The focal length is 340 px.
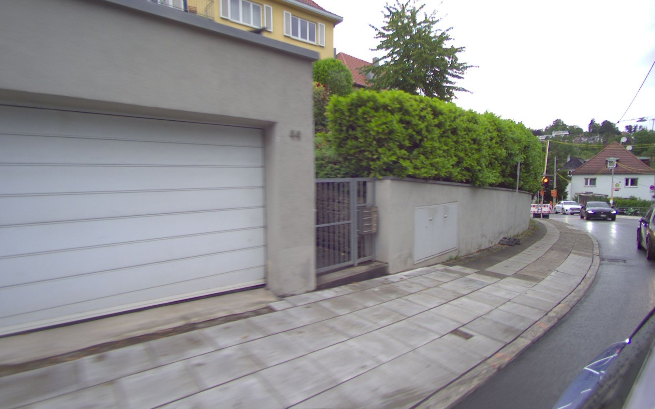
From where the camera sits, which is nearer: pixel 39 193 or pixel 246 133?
pixel 39 193

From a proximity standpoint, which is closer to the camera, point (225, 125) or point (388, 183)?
point (225, 125)

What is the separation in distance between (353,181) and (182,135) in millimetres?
3708

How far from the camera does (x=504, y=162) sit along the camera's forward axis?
9915mm

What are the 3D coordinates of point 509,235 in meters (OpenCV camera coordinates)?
(6.05, 1.09, 10.96)

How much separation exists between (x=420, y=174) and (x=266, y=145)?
3.10 metres

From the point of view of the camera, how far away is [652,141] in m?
24.0

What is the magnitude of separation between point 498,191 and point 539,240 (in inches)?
117

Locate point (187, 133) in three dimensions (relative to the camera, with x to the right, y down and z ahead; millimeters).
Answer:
(-1611, -766, 4010)

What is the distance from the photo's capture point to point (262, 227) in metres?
4.73

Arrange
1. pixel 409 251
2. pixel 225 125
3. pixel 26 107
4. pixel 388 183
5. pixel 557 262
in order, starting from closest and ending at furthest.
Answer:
pixel 26 107, pixel 225 125, pixel 388 183, pixel 409 251, pixel 557 262

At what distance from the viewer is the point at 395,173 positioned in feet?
20.0

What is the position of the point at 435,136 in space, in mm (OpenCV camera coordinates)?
(2186, -1202, 6607)

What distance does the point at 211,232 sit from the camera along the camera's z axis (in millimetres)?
4215

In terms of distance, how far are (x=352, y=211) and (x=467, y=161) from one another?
3.55m

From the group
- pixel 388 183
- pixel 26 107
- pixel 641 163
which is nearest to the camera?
pixel 26 107

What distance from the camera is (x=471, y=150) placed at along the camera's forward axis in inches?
308

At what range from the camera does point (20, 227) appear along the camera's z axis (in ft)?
10.1

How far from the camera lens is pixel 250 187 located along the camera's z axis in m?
4.57

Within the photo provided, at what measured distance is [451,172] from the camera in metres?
7.36

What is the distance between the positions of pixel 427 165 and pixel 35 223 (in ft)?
19.2

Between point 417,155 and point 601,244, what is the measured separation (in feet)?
30.4

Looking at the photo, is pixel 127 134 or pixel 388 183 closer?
pixel 127 134
